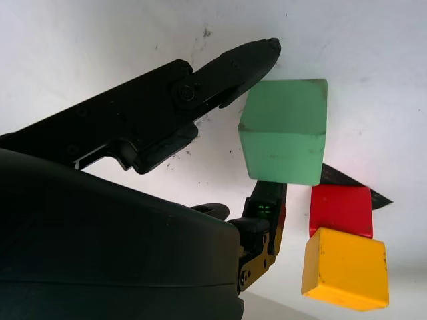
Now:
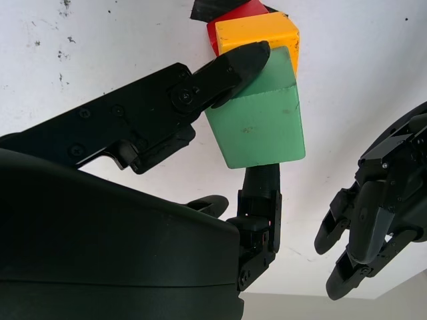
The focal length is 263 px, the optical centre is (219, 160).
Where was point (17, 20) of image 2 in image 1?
hidden
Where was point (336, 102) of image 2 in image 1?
[407, 250]
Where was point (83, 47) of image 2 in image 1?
[200, 155]
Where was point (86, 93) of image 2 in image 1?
[188, 175]
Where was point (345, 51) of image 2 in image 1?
out of view
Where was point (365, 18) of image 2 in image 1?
out of view
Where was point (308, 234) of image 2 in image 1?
hidden
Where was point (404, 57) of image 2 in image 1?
out of view
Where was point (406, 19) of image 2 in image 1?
out of view
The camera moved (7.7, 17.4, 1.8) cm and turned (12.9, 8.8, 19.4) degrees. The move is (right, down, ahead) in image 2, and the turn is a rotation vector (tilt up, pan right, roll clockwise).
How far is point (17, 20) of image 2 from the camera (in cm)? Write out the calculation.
Same point in image 1: hidden, so can't triangulate
Estimated depth ≈ 22.6 cm
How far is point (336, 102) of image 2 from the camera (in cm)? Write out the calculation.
Same point in image 1: (407, 250)
Lens distortion: small
Without the rotation = (407, 250) rotated by (-12.9, -8.8, -19.4) degrees = (391, 246)
Disparity in y = 246 − 102 = 144 px
Pixels from centre = 246 − 160 = 86 px
Depth = (focal length × move down − pixels from centre × move ahead) ÷ disparity = (263 × 17.4 − 86 × 1.8) ÷ 144 = (4576.2 − 154.8) ÷ 144 = 4421.4 ÷ 144 = 30.7 cm
